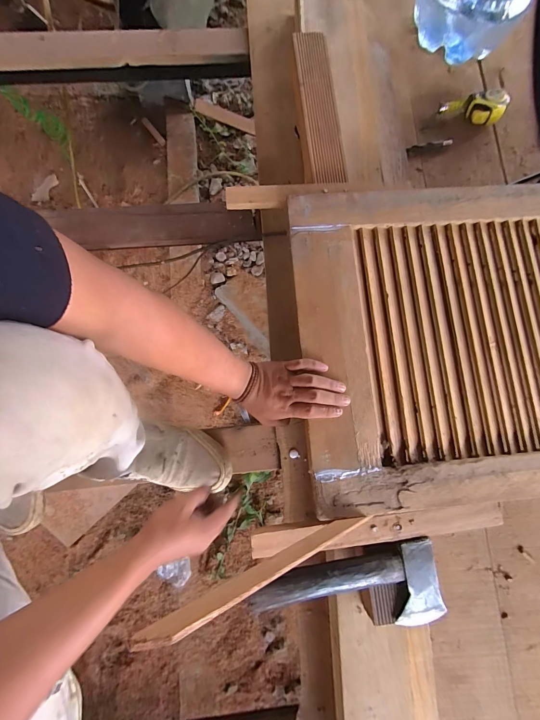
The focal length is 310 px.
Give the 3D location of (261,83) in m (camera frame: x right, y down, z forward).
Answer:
(-0.022, -0.691, 0.770)

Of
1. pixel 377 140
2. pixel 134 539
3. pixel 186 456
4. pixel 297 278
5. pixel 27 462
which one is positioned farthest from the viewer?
pixel 377 140

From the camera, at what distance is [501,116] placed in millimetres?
716

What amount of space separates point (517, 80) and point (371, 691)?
1.319 metres

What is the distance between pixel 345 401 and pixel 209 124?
6.344ft

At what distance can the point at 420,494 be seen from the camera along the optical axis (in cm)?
43.5

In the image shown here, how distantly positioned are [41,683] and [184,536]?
0.168 metres

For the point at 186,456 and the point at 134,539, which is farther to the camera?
the point at 186,456

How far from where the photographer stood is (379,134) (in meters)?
0.652

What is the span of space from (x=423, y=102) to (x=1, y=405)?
99.7cm

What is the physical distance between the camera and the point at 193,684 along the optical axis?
123.6 centimetres

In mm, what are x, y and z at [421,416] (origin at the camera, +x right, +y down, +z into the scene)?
(234, 86, 474)

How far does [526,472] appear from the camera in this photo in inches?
17.55

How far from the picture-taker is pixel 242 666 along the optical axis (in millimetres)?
1250

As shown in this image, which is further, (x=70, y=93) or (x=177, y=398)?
(x=70, y=93)

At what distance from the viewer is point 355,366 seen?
46.6 cm

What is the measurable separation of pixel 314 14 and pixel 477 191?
572 millimetres

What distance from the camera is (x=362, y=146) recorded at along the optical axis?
631mm

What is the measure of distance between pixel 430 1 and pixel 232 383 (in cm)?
103.3

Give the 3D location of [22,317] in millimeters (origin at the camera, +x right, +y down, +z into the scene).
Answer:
(-161, -27, 201)

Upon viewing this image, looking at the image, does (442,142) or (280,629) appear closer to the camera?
(442,142)

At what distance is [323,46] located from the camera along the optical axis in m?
0.590

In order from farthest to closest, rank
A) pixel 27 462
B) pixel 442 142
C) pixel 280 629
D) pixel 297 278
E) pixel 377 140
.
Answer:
pixel 280 629 → pixel 442 142 → pixel 377 140 → pixel 297 278 → pixel 27 462
